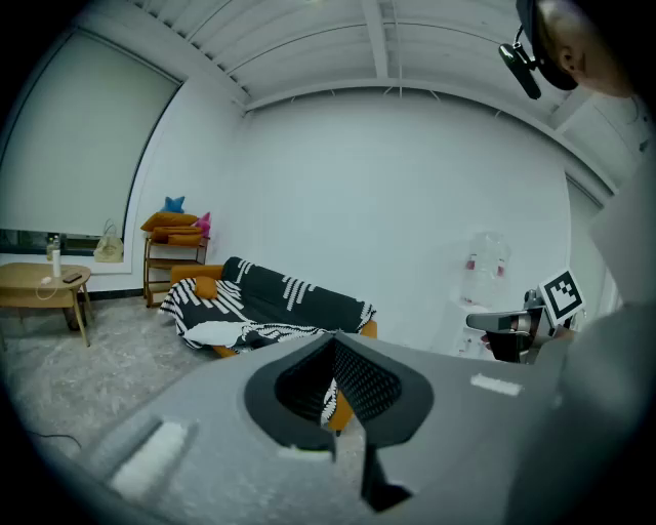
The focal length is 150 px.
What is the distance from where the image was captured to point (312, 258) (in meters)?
1.292

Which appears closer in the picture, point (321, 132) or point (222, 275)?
point (321, 132)

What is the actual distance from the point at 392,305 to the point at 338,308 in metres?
0.401

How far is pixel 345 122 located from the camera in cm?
122.0

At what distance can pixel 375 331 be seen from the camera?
38.40 inches

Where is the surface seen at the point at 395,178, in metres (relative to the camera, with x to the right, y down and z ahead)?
(0.512, -0.640, 1.091)

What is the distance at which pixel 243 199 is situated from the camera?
1.563 metres

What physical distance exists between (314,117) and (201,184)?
1507 millimetres

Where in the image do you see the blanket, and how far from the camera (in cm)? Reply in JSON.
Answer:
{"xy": [268, 303], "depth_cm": 126.9}

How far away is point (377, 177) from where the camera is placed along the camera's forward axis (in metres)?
1.134

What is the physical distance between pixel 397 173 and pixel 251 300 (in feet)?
5.278

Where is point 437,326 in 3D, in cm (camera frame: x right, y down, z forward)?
(80.3, 50.1, 97.7)

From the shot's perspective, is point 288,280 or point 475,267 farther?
point 288,280

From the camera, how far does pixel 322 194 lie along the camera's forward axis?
1276mm

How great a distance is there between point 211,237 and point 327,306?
173.4 cm

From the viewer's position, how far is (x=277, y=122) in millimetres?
1480

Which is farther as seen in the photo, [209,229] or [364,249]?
[209,229]

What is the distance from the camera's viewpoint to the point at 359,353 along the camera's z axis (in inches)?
3.18
